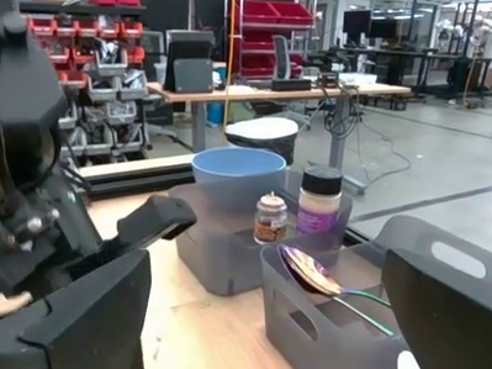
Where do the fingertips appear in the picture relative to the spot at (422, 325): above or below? Above.
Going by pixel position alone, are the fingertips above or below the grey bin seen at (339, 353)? Above.
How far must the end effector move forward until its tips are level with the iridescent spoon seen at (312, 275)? 21.8 cm.
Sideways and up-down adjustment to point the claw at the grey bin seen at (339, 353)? 6.5 cm right and 14.0 cm down.
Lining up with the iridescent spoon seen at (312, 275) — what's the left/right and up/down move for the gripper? 6.6 cm right and 14.0 cm down.
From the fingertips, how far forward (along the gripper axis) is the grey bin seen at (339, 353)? 12.0 cm.
